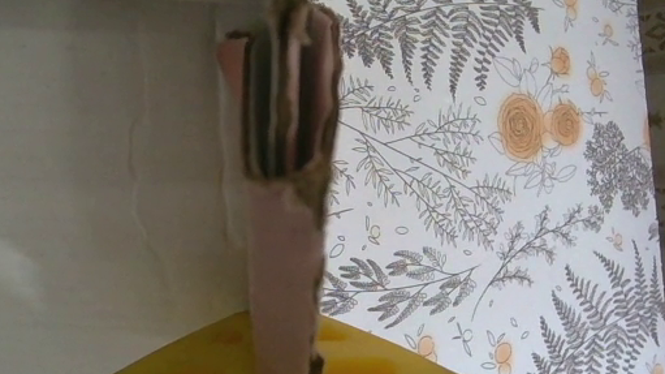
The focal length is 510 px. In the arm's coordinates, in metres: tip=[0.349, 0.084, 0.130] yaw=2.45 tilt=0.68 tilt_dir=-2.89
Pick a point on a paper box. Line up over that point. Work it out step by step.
Paper box: pixel (50, 214)
Going straight down, the gripper lands at: (193, 293)
Gap right in the image ≈ -0.037 m
Gap up in the image ≈ 0.023 m
Image right, in the arm's axes = (cos(yaw), sin(yaw)) = (cos(2.45), sin(2.45)) = (-0.770, 0.638)
Image up, in the arm's axes = (-sin(yaw), cos(yaw)) = (-0.638, -0.770)
Move = gap right * image right + gap up * image up = -0.037 * (-0.770, 0.638) + 0.023 * (-0.638, -0.770) = (0.014, -0.041) m
New position = tip + move = (0.349, 0.084) + (0.014, -0.041) = (0.363, 0.043) m
Distance to move = sqrt(0.014^2 + (-0.041)^2) = 0.043 m
Lined up already (within 0.02 m)? 0.043 >= 0.02, so no
